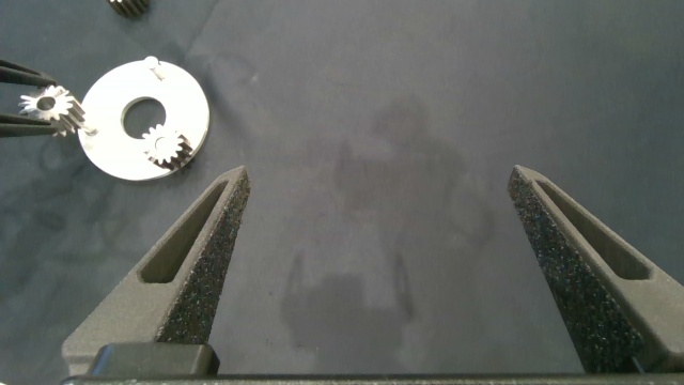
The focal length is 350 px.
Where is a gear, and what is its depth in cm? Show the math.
Pixel: (53, 106)
Endpoints: (47, 120), (66, 90)
Size in pixels = sqrt((66 - 47)**2 + (120 - 90)**2) = 36 px
Real size ~ 3.4 cm
Depth = focal length * real size / size in pixels = 350 * 3.4 / 36 = 33.1 cm
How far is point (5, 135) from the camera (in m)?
0.285
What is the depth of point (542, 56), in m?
0.412
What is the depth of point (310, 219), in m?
0.366
